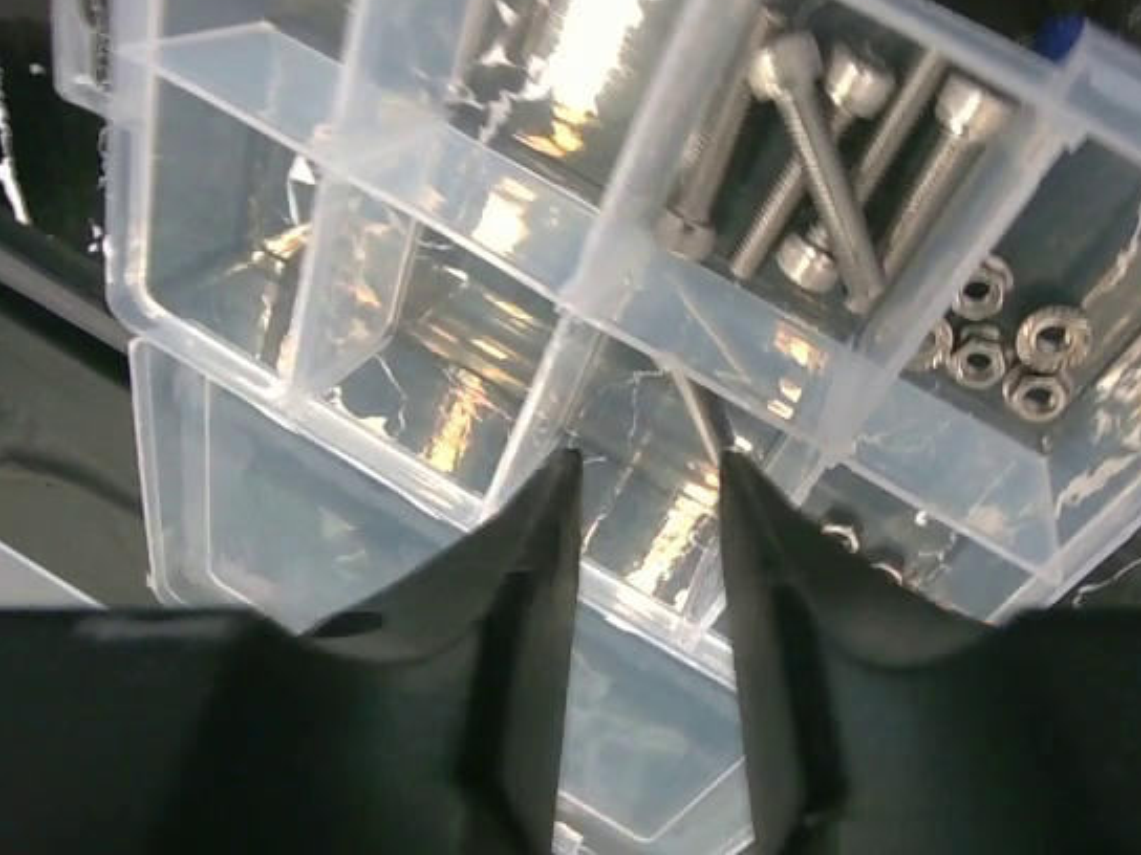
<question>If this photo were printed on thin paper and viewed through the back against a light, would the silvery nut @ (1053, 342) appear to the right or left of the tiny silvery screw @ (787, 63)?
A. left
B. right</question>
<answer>A</answer>
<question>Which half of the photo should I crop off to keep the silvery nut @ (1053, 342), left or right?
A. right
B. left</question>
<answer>B</answer>
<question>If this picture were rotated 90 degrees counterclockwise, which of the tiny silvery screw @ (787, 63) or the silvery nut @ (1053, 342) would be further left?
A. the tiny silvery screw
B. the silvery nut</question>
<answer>A</answer>
